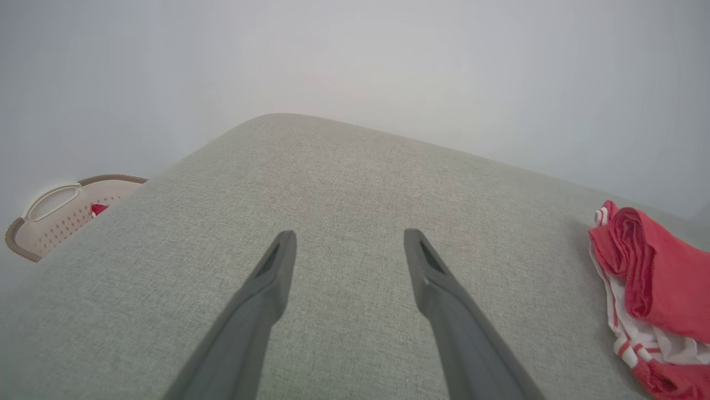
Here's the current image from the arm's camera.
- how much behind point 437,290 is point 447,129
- 54.9 centimetres
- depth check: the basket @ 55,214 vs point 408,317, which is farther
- the basket @ 55,214
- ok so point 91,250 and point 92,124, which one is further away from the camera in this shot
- point 92,124
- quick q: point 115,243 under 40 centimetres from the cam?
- yes
